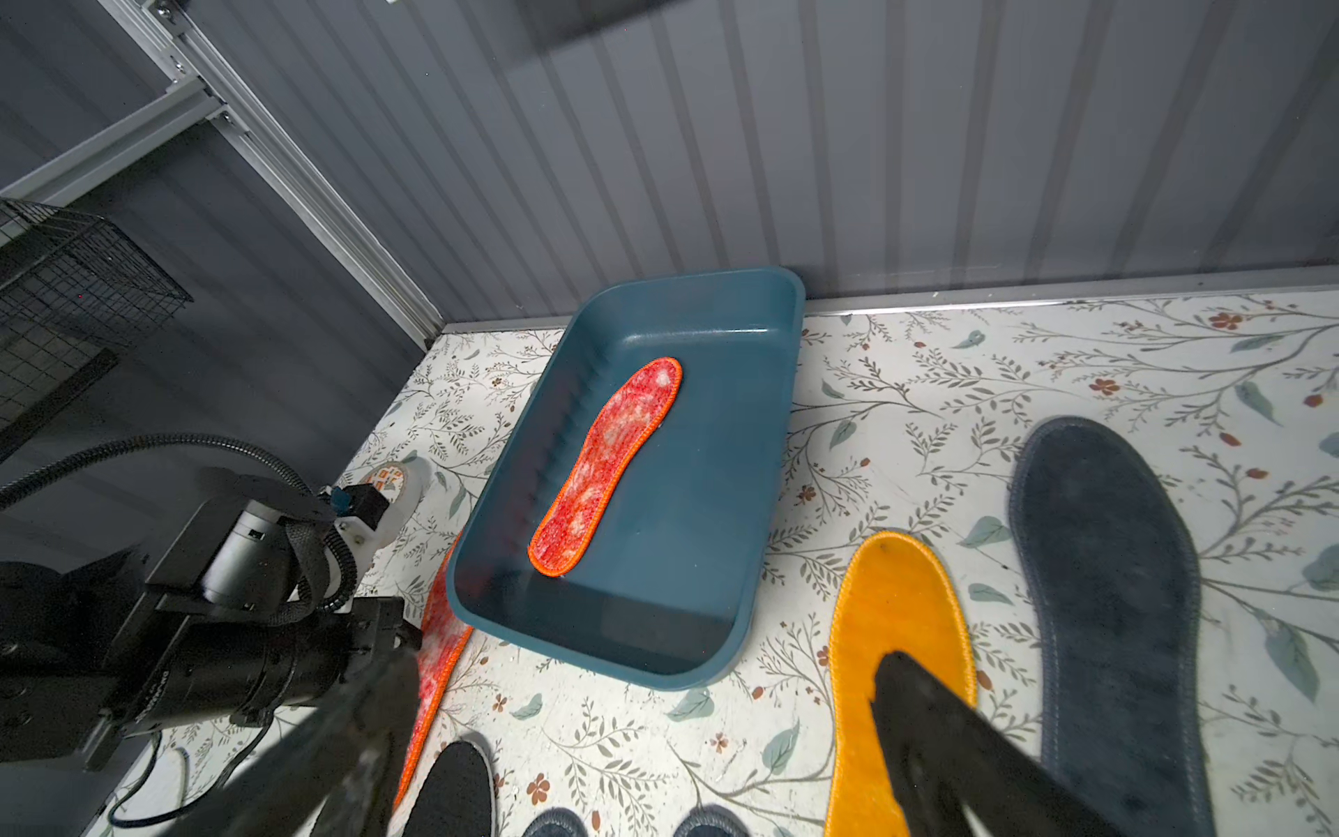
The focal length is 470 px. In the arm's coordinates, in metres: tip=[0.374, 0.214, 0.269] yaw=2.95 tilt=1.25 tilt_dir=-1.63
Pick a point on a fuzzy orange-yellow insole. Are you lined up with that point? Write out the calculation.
Fuzzy orange-yellow insole: pixel (899, 612)
Where the gripper would land if lowered vertically: (808, 817)
Gap right in the picture ~ 0.079 m
Gap up in the picture ~ 0.095 m
Picture right, in the arm's axes = (cos(yaw), sin(yaw)) = (cos(2.95), sin(2.95)) = (-0.982, 0.190)
Picture up, in the arm's axes = (-sin(yaw), cos(yaw)) = (-0.190, -0.982)
Move = gap right * picture right + gap up * picture up = 0.079 * (-0.982, 0.190) + 0.095 * (-0.190, -0.982) = (-0.096, -0.078) m
Target = tip + move = (0.374, 0.214) + (-0.096, -0.078) = (0.278, 0.136) m
Distance to move = sqrt((-0.096)**2 + (-0.078)**2) = 0.124 m
Lined up (within 0.02 m)? 0.124 >= 0.02, so no
